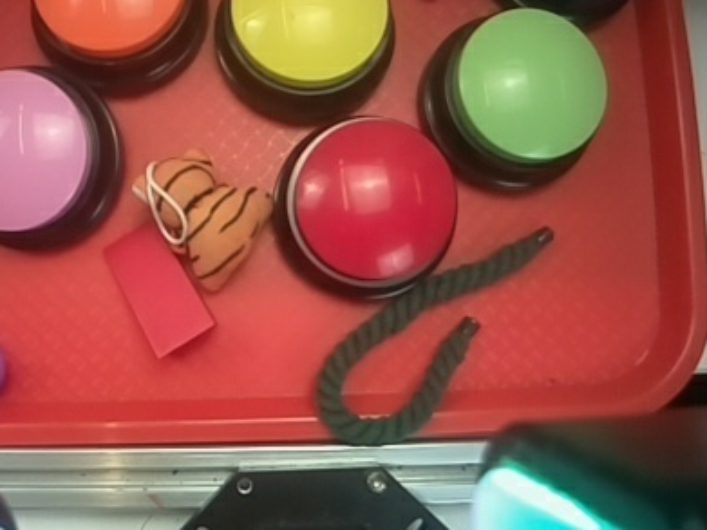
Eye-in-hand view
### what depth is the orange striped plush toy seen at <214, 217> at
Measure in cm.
25.0 cm

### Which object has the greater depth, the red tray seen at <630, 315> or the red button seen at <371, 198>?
the red tray

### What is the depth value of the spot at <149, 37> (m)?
0.259 m

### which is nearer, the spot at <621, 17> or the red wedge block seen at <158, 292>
the red wedge block seen at <158, 292>

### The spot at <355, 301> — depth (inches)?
11.6 in

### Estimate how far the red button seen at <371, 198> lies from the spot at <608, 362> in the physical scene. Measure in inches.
6.0 in

